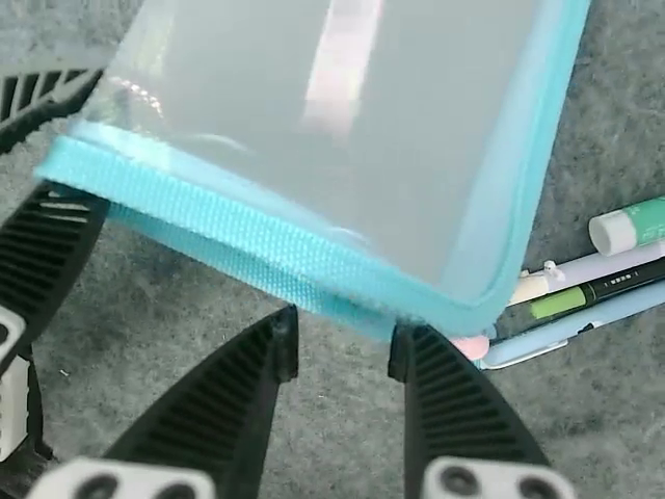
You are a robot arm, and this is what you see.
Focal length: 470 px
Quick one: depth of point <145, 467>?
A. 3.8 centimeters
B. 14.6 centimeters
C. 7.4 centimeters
C. 7.4 centimeters
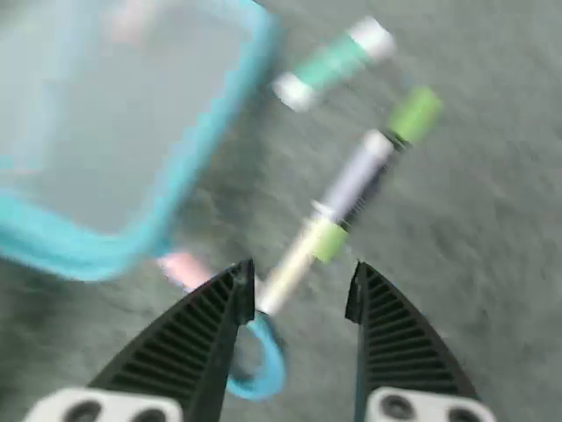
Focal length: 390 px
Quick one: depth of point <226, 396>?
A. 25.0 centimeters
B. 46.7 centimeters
A. 25.0 centimeters
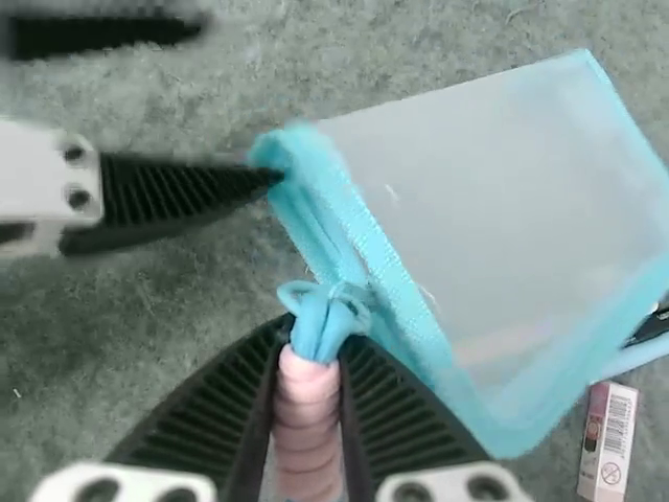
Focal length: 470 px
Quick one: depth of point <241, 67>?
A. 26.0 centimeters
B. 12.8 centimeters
A. 26.0 centimeters
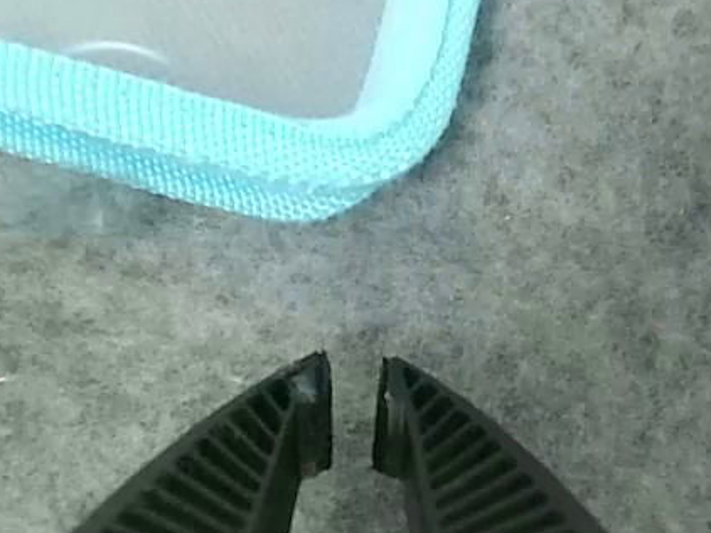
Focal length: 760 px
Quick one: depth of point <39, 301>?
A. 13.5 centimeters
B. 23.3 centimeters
A. 13.5 centimeters
